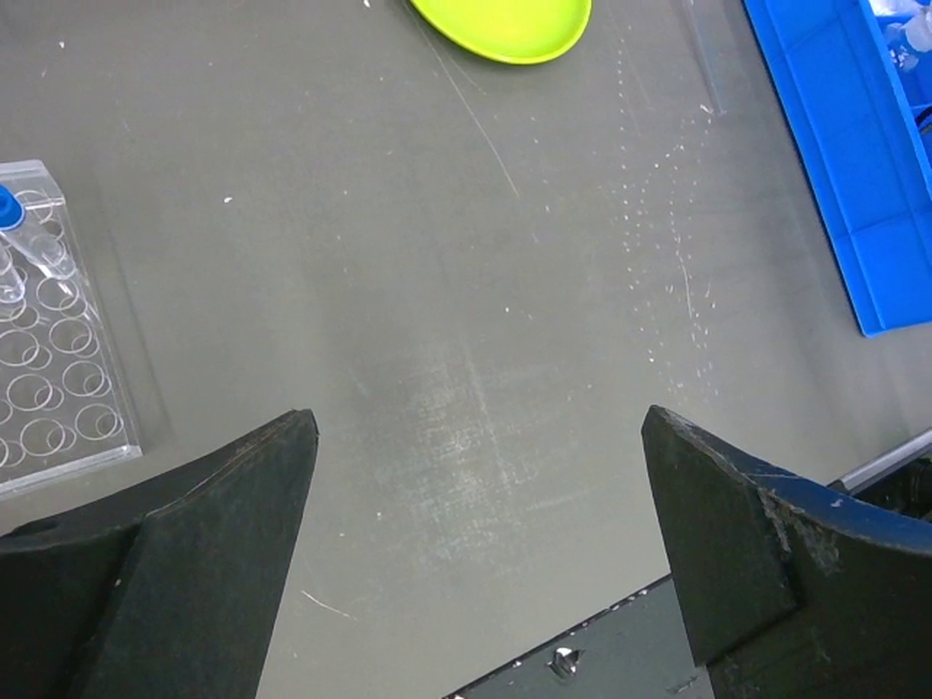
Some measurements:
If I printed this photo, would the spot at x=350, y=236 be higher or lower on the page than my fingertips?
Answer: Higher.
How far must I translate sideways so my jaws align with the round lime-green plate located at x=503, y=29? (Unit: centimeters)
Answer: 1.6 cm to the right.
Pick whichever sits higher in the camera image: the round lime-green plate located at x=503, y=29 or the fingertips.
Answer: The round lime-green plate located at x=503, y=29.
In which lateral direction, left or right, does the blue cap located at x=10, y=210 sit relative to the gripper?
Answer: Left.
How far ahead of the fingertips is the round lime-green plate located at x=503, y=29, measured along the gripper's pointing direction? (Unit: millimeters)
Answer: 330 mm.
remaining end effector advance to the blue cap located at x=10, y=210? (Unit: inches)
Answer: 3.0 in.
